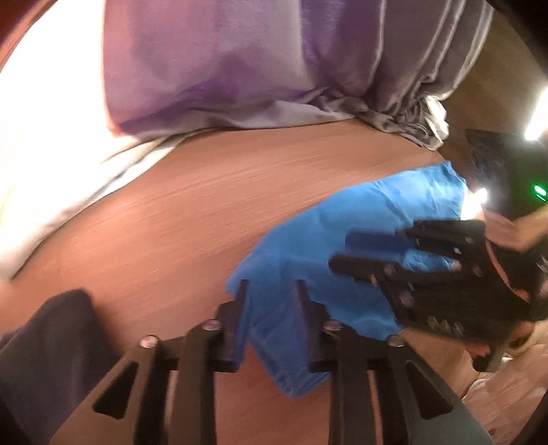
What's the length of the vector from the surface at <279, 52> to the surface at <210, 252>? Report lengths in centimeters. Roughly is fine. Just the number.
27

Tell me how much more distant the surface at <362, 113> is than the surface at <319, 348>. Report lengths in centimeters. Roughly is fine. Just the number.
35

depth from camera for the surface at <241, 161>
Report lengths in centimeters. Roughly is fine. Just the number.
27

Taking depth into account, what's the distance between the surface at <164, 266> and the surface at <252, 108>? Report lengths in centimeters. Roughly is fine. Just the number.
28

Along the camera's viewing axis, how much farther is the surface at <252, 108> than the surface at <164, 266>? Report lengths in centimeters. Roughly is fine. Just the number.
13

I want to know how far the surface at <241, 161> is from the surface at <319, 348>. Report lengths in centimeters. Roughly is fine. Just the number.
25

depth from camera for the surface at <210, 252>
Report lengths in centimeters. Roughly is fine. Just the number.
20

